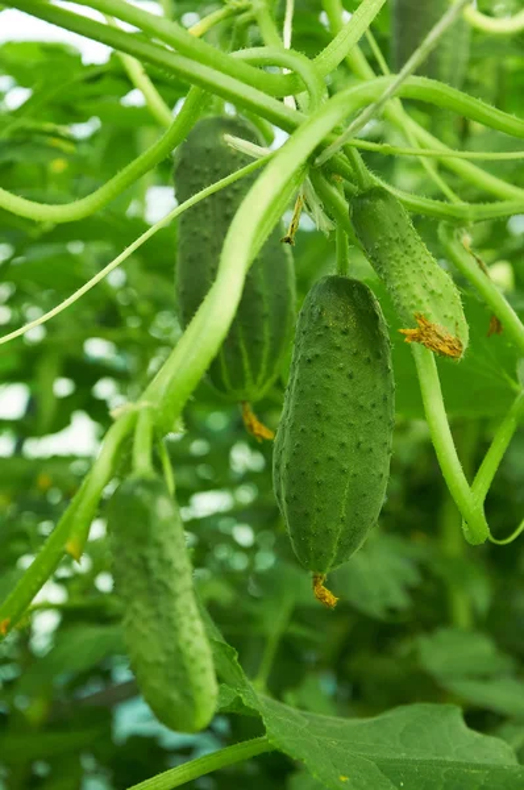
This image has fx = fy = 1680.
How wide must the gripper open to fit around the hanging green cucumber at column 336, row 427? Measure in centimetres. 3.6
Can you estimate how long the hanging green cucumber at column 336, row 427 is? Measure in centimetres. 10.3
